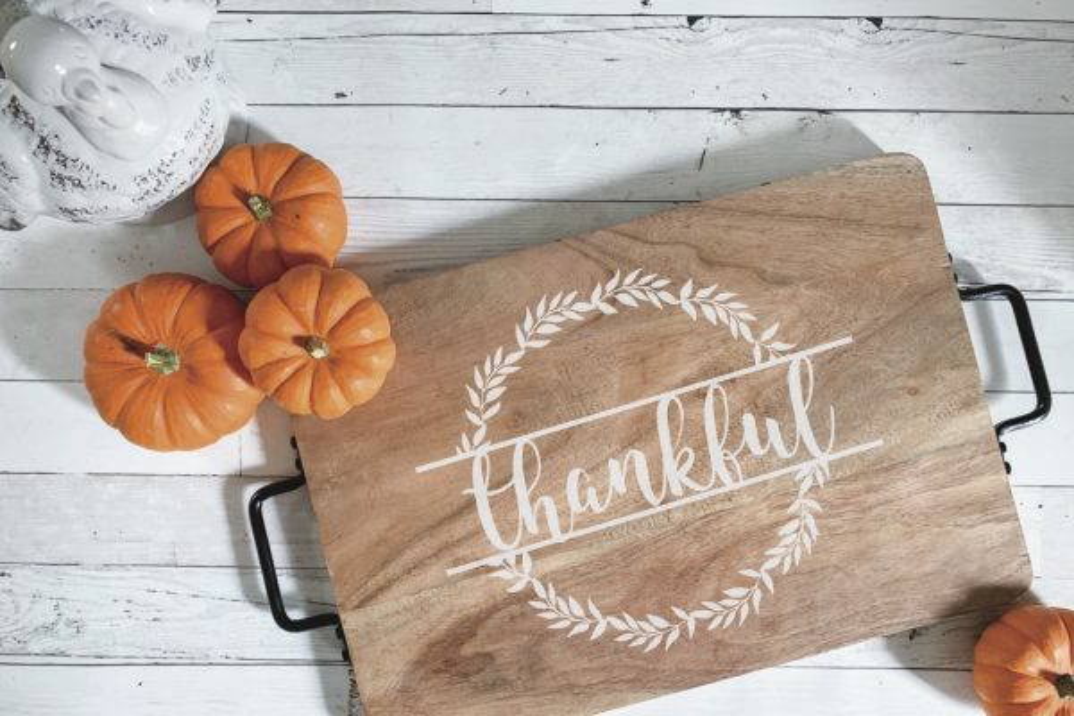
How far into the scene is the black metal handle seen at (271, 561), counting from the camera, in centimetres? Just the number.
70.8
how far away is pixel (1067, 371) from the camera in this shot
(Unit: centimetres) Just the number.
74.2
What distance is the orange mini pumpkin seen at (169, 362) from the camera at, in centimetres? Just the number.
65.4
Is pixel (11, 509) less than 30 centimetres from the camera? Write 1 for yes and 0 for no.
0
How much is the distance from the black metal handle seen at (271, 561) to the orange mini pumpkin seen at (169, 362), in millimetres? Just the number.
125
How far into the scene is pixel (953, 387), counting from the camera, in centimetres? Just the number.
70.7
